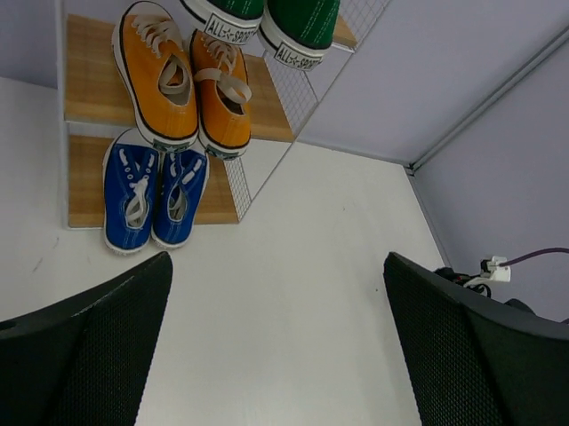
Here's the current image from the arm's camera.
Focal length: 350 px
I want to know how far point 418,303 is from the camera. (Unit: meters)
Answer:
0.109
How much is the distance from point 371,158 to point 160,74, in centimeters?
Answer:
76.2
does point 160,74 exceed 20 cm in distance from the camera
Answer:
Yes.
